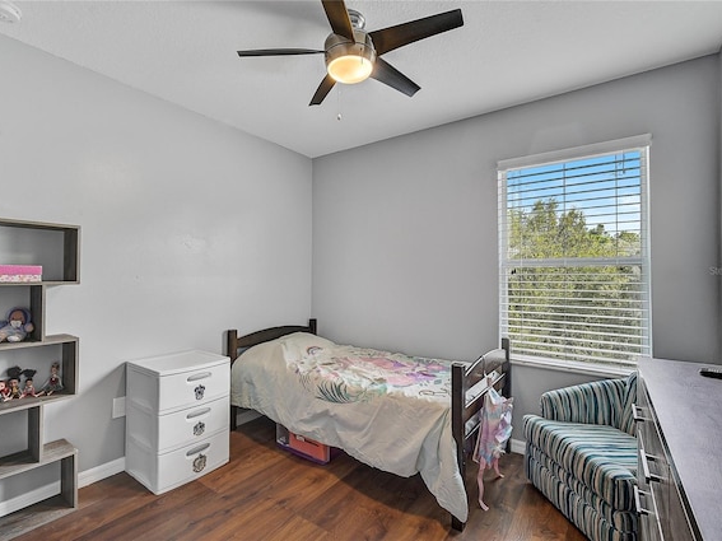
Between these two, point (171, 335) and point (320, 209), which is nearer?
point (171, 335)

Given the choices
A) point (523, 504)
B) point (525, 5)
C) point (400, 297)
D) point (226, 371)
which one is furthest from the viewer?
point (400, 297)

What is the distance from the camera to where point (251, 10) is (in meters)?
1.82

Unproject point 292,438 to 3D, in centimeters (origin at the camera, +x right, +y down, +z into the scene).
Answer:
(-52, 127, 279)

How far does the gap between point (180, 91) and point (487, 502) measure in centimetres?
338

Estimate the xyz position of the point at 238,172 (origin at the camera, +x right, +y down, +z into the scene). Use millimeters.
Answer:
(-1105, -883, 3307)

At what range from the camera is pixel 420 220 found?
337 cm

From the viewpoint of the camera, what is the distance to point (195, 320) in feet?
9.72

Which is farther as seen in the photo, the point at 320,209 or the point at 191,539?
the point at 320,209

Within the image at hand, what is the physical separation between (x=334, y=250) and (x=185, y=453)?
2.29 metres

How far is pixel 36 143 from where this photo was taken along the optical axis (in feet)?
6.96

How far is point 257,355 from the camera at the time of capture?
3.09m

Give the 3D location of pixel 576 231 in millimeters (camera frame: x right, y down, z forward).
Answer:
(1521, -279, 2689)

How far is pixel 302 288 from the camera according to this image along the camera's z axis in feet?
13.1

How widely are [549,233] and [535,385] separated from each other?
112cm

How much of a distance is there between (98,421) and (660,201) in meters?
3.87

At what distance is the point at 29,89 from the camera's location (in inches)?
82.7

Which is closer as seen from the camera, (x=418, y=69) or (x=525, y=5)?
(x=525, y=5)

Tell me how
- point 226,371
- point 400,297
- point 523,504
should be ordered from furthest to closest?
point 400,297 → point 226,371 → point 523,504

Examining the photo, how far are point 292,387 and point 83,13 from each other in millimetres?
2520

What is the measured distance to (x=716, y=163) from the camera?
2.24 metres

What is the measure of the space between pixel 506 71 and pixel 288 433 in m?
2.96

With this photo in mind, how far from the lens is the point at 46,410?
2154 mm
